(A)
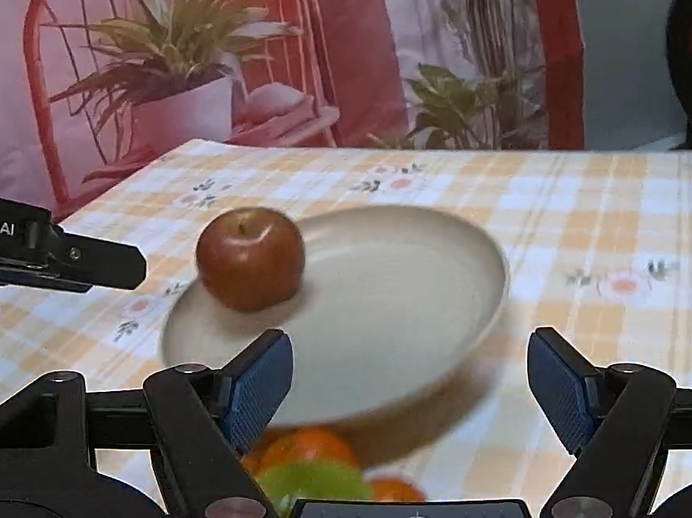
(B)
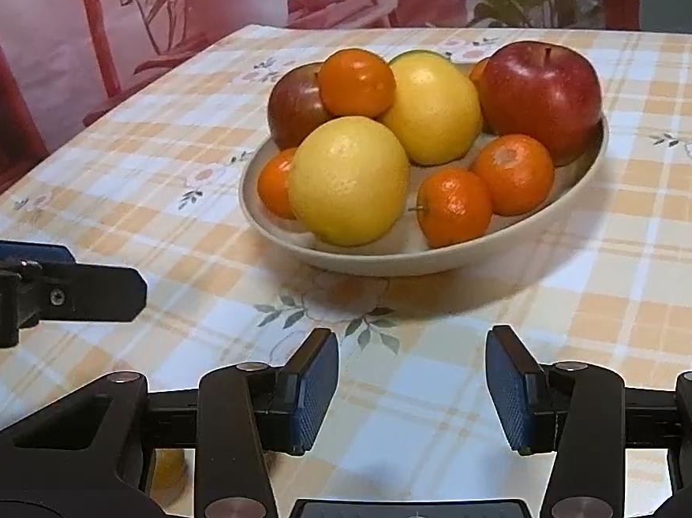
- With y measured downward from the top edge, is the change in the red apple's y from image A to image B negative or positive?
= negative
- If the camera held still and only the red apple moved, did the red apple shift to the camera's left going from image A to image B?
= no
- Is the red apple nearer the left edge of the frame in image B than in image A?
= no
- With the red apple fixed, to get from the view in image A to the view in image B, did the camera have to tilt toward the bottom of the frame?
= yes
